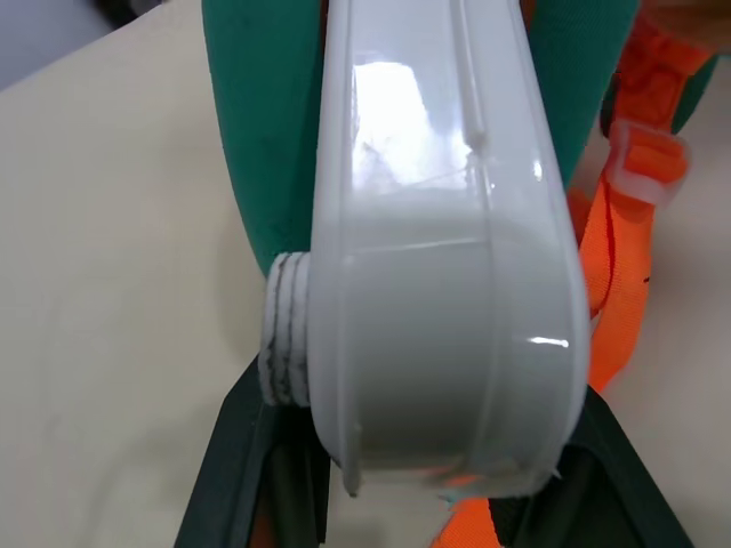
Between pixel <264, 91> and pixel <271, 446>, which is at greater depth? pixel <264, 91>
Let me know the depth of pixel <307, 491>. 7 centimeters
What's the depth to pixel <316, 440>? 7 centimeters
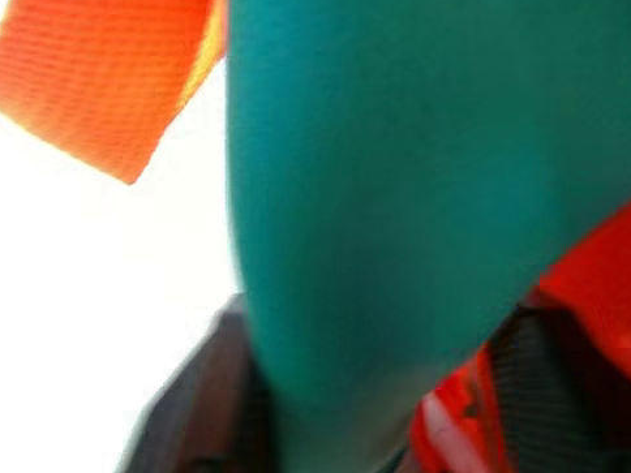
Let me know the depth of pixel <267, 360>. 7 centimeters
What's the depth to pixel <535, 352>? 7 centimeters
